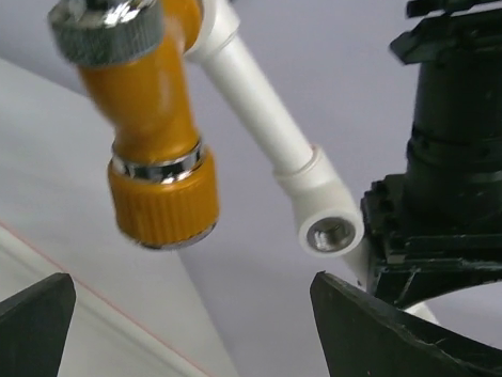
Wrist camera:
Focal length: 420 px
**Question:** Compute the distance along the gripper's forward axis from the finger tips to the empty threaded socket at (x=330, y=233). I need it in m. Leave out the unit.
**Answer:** 0.081

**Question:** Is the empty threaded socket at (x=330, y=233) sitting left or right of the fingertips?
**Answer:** right

